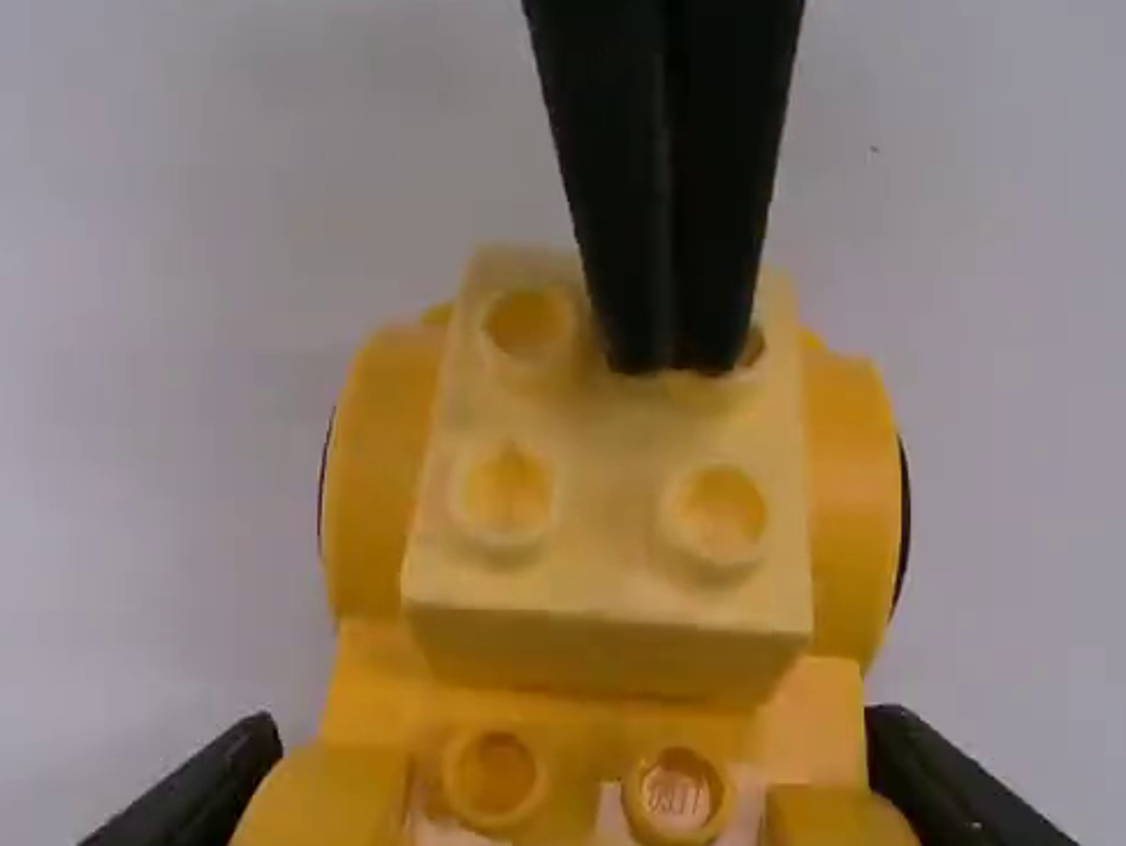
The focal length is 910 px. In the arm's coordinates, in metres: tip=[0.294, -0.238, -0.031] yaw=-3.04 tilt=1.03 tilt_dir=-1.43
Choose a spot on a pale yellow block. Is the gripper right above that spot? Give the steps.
Pale yellow block: pixel (608, 606)
Where the gripper would land: (573, 761)
Offset right in the picture ≈ 0.005 m
Offset up in the picture ≈ 0.003 m
Picture right, in the arm's axes = (cos(yaw), sin(yaw)) = (cos(-3.04), sin(-3.04)) = (-0.995, -0.101)
Picture up, in the arm's axes = (-sin(yaw), cos(yaw)) = (0.101, -0.995)
Move = offset right × picture right + offset up × picture up = 0.005 × (-0.995, -0.101) + 0.003 × (0.101, -0.995) = (-0.005, -0.003) m
New position = tip + move = (0.294, -0.238) + (-0.005, -0.003) = (0.289, -0.241) m
Distance to move = √((-0.005)² + (-0.003)²) = 0.006 m
Lined up (within 0.02 m)? 0.006 < 0.02, so yes
